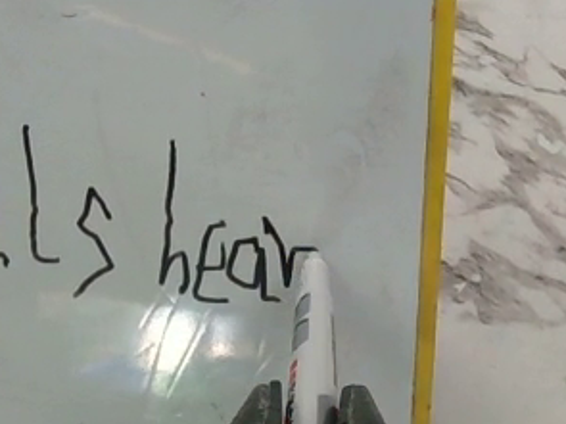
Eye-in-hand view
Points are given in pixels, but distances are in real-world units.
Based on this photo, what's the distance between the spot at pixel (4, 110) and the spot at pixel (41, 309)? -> I get 58 mm.
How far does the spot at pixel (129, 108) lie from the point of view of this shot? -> It's about 213 mm away.
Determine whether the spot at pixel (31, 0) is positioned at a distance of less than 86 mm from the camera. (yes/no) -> no
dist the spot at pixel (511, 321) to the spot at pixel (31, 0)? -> Best guess: 233 mm.
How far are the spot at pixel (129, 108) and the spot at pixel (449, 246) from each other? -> About 195 mm, straight-line.
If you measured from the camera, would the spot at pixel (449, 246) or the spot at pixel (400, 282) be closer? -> That's the spot at pixel (400, 282).
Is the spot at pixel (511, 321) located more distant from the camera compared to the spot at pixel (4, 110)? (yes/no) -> yes
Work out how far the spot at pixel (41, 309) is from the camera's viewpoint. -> Estimated at 229 mm.
